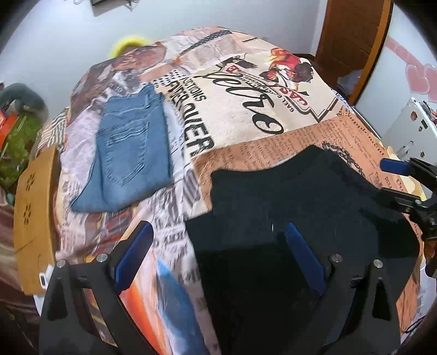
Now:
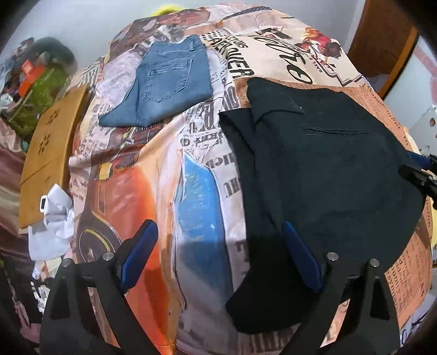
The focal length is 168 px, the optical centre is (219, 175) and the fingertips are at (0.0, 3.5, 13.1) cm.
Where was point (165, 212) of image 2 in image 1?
[154, 317]
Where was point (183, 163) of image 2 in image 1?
[157, 267]
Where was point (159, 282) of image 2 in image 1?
out of view
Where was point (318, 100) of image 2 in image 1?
[294, 177]
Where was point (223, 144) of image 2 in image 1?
[190, 254]
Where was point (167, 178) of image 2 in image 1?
[147, 284]
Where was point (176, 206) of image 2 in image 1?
[160, 313]
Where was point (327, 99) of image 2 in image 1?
[304, 172]
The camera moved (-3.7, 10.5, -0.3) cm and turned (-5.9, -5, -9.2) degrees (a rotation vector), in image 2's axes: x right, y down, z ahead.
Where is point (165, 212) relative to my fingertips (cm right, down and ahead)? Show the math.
Match in image 1: (154, 317)
Lens distortion: too large to triangulate
Depth ≈ 16.9 cm
Right of the camera ≈ -5.7 cm
Down from the camera ≈ 3.9 cm
From the fingertips = (right, down, depth) − fingertips = (-5.7, 3.9, 16.9) − (0.0, 3.5, 13.1) = (-5.7, 0.4, 3.8) cm
Would closing now pinch that exact spot? no
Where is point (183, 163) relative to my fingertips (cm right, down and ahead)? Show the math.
Match in image 1: (157, 267)
Lens distortion: too large to triangulate
Depth ≈ 20.9 cm
Right of the camera = (x − centre x) × depth ÷ focal length = (183 − 219) × 20.9 ÷ 168 = -4.5 cm
Down from the camera = (y − centre y) × depth ÷ focal length = (163 − 175) × 20.9 ÷ 168 = -1.5 cm
From the fingertips = (right, down, depth) − fingertips = (-4.5, -1.5, 20.9) − (0.0, 3.5, 13.1) = (-4.5, -5.0, 7.8) cm
Would closing now pinch that exact spot? no
